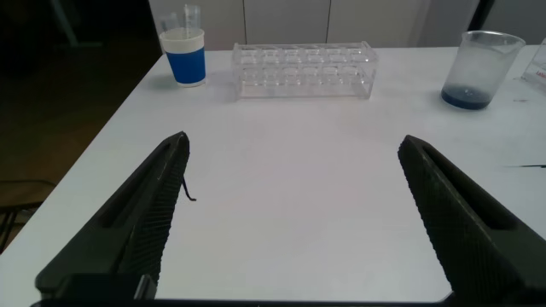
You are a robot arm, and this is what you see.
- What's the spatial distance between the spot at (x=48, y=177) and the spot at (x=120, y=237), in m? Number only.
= 1.746
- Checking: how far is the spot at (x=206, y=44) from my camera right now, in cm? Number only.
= 131.2
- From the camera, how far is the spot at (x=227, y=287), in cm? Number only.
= 24.4
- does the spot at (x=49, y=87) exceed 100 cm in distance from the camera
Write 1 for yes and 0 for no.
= 1
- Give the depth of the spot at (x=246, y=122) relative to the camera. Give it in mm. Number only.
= 432
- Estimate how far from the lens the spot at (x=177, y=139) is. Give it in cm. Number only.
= 11.0
